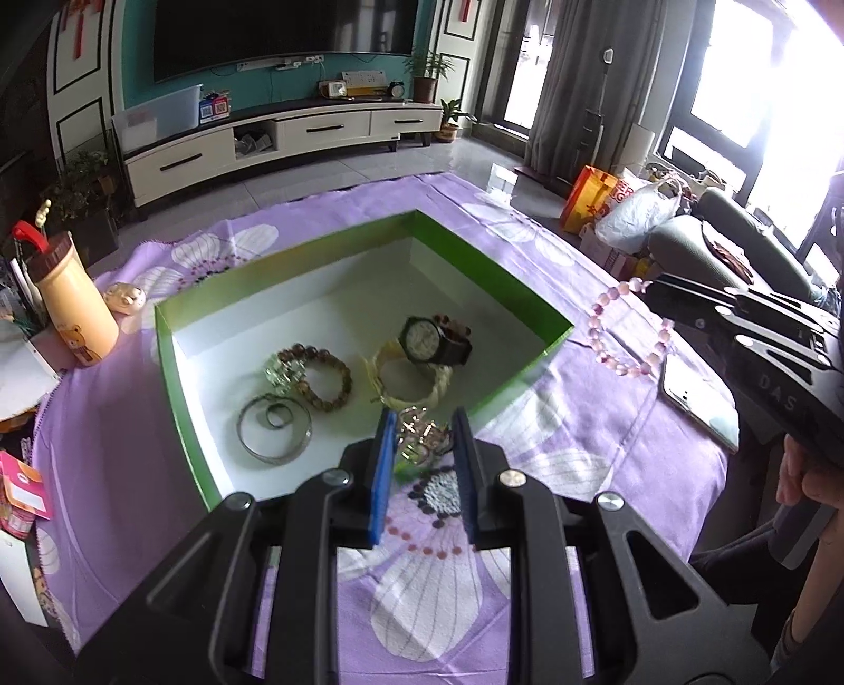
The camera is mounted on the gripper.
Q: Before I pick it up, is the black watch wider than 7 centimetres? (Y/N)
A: N
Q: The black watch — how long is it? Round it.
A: about 6 centimetres
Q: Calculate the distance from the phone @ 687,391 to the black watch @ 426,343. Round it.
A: about 34 centimetres
